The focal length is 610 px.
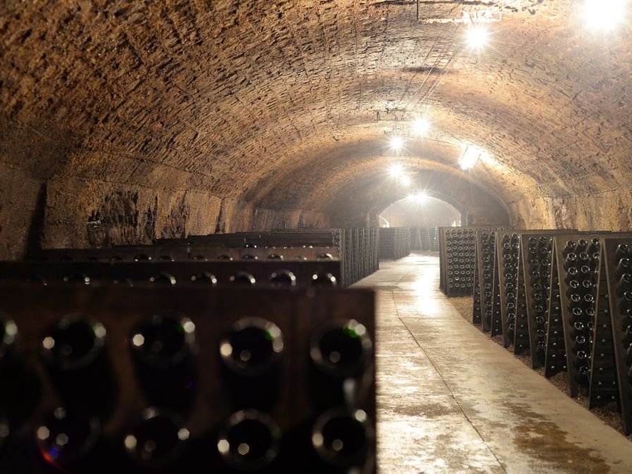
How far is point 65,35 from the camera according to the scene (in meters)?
3.89

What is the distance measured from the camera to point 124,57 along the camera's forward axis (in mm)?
4607

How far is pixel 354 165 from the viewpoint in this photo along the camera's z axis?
54.9 ft

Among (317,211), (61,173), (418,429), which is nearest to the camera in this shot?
(418,429)

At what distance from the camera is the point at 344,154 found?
1461 cm

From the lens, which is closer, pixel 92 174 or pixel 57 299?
pixel 57 299

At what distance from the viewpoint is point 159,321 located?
170 cm

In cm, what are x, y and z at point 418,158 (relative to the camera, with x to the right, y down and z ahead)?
(274, -211, 1640)

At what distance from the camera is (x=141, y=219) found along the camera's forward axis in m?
7.95

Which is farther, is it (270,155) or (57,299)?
(270,155)

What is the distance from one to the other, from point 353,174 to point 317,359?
55.2ft

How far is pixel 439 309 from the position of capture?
382 inches

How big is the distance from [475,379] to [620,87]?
10.5 ft

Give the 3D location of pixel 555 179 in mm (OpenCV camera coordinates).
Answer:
(4185, -1001, 10657)

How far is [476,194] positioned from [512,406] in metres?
15.7

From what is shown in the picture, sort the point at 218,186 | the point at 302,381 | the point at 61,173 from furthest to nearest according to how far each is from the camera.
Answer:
the point at 218,186 → the point at 61,173 → the point at 302,381

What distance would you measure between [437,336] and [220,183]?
4.95 meters

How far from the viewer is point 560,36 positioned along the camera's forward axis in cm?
547

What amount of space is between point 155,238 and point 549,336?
536 cm

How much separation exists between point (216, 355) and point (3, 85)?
327cm

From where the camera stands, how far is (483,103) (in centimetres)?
866

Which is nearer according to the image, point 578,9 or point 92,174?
point 578,9

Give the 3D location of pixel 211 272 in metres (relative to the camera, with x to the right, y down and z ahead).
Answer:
(-0.51, 0.18, 2.98)
